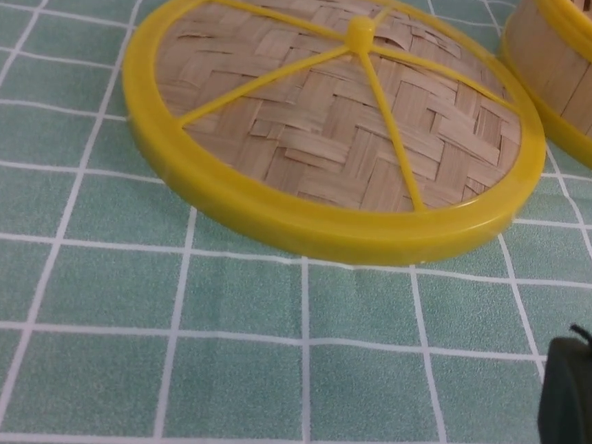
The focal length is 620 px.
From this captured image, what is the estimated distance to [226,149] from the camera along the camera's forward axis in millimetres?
273

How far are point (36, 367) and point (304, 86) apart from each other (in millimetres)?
164

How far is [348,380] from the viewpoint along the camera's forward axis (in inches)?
8.94

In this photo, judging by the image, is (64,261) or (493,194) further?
(493,194)

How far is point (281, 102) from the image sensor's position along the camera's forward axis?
28.8cm

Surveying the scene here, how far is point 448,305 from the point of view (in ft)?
0.847

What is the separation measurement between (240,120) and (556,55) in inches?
7.23

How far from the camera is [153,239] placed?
259 mm

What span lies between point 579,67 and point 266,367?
0.767ft

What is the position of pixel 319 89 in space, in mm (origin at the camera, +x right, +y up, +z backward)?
(11, 63, -294)

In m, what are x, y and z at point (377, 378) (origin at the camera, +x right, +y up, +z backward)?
(0.030, -0.058, -0.229)

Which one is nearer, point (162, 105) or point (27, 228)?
point (27, 228)

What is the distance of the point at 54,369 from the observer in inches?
8.46

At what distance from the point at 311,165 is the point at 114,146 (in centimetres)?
9.2

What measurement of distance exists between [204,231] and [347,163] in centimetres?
6.8

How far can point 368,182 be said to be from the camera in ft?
0.886

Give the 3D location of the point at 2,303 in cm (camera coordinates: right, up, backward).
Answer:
(-10.3, -2.9, -22.9)

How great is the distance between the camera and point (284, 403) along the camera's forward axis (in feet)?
0.714

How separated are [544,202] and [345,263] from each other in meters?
0.122

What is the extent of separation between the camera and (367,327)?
245mm
